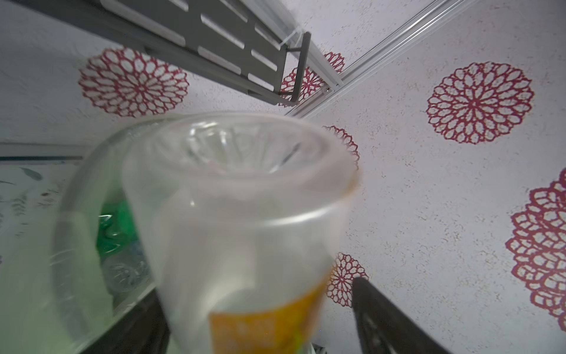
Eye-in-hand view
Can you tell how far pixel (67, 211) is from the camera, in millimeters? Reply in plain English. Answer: It's roughly 139 mm from the lens.
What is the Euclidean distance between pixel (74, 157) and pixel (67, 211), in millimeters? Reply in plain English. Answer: It comes to 349 mm.
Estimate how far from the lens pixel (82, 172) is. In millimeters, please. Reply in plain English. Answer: 156 mm from the camera.
